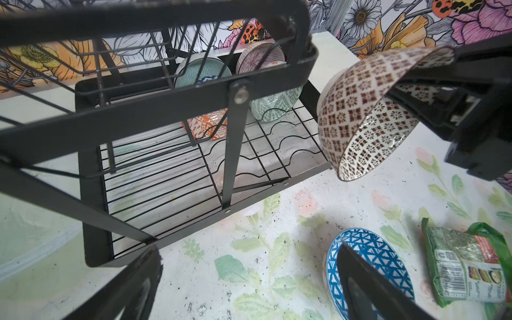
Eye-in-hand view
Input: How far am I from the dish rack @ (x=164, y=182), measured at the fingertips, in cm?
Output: 25.4 centimeters
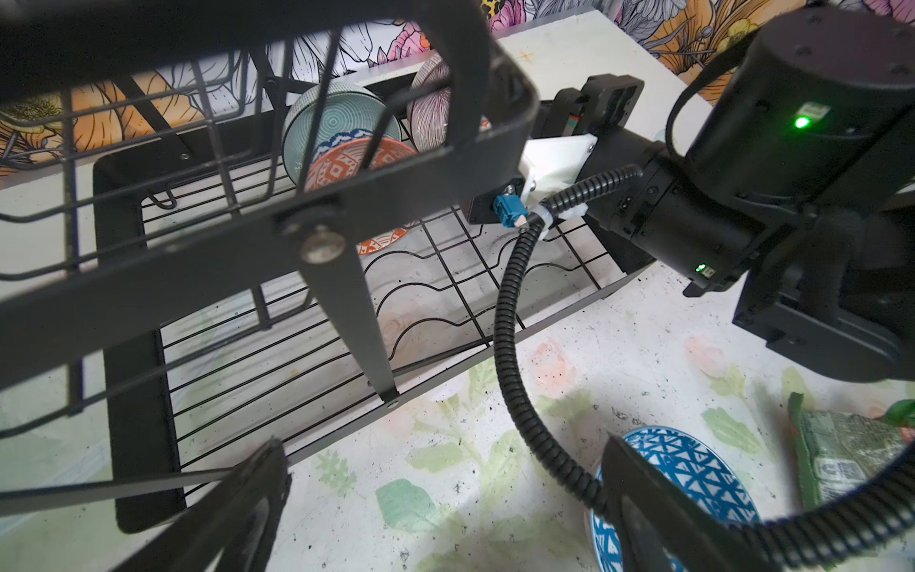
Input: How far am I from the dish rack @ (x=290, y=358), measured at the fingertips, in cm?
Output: 23.2 centimeters
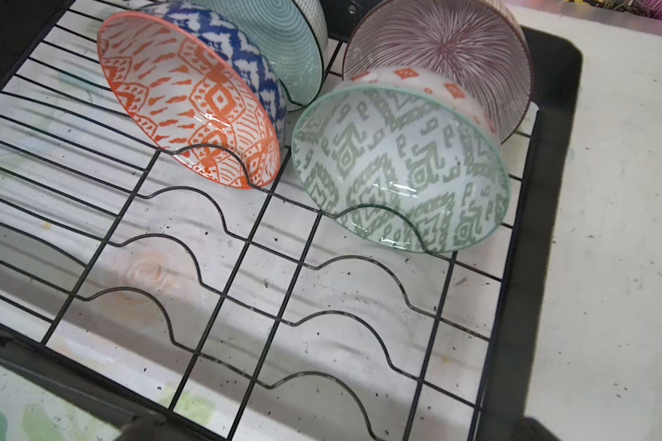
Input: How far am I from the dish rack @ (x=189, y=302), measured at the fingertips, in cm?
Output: 17.8 centimeters
